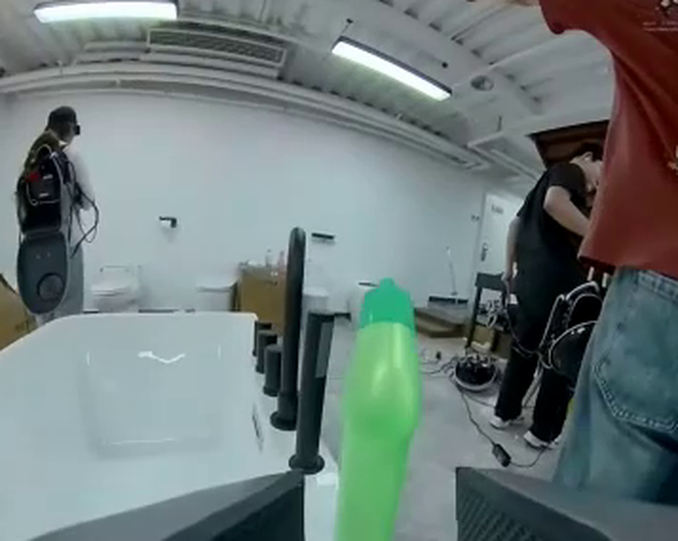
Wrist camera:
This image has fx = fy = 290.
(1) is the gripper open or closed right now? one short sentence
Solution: The gripper is open.
(2) Distance from camera: which is greater, the spot at [293, 219] or the spot at [375, 335]? Format: JSON
Solution: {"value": "spot at [293, 219]"}
(3) In the actual world, the bottle at [376, 443] is how far from the spot at [130, 329]? [inches] Format: JSON
Solution: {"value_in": 40.2}
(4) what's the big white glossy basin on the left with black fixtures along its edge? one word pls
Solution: Bathtub
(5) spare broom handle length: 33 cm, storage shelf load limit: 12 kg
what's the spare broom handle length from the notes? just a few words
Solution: 33 cm
(6) what depth is the bottle at [376, 443] at
[inches] Format: JSON
Solution: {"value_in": 4.5}
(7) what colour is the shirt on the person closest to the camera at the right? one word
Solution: Red
